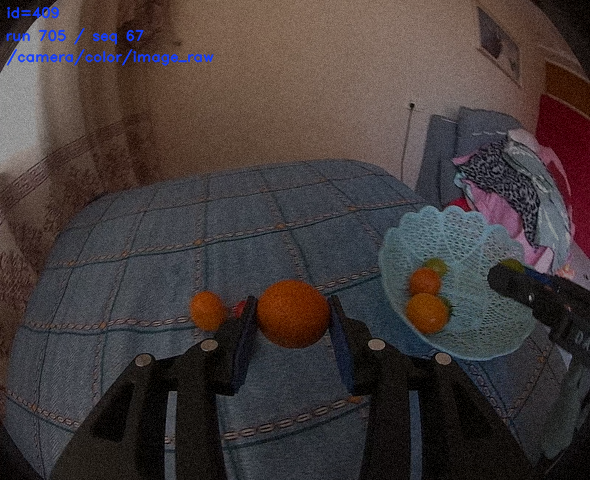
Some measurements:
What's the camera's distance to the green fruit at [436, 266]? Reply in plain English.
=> That's 223 mm.
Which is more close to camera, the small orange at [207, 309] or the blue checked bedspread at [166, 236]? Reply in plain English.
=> I'd say the small orange.
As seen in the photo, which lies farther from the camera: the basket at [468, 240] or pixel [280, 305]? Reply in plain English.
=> The basket at [468, 240] is further away.
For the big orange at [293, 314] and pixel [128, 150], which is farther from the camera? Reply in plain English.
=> Pixel [128, 150].
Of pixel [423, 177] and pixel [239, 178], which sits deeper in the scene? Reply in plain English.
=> Pixel [423, 177] is the farther one.
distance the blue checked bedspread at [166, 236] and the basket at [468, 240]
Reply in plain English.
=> Roughly 436 mm.
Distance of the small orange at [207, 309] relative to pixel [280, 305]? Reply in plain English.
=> The distance is about 116 mm.
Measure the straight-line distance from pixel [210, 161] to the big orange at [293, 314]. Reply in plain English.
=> Somewhere around 1086 mm.
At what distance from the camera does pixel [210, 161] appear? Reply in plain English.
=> 1006 mm from the camera.
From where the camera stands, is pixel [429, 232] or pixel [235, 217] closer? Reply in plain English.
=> That's pixel [429, 232].
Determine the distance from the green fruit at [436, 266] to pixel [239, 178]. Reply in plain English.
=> 409 mm or so.
